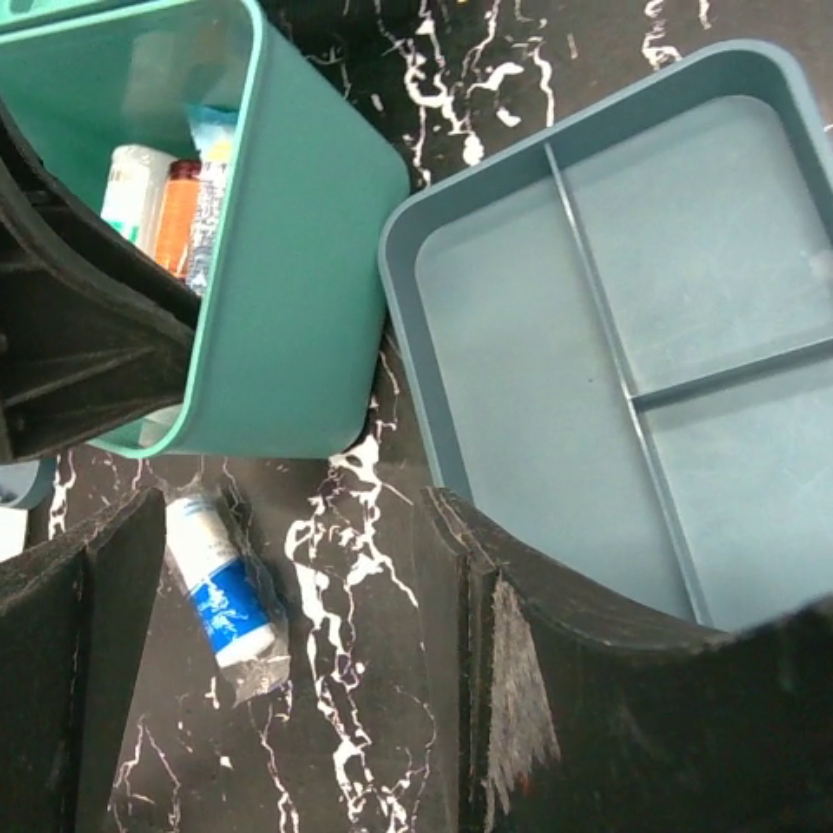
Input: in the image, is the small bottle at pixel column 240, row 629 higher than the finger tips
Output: No
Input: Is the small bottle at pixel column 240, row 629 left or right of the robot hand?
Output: Left
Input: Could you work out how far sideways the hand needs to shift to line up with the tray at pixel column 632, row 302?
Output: Right: 12.8 cm
